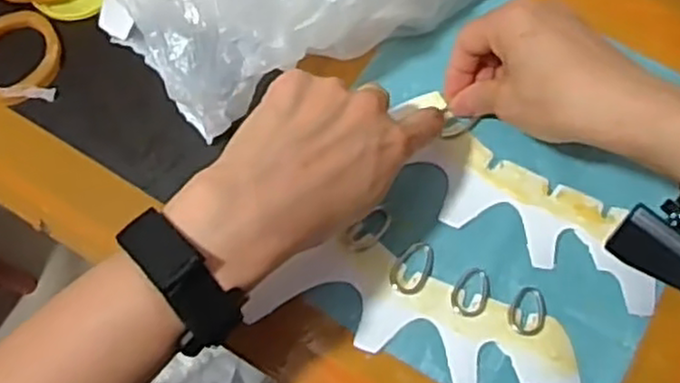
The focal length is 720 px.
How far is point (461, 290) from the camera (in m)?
0.414
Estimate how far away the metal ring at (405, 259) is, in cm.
42.2
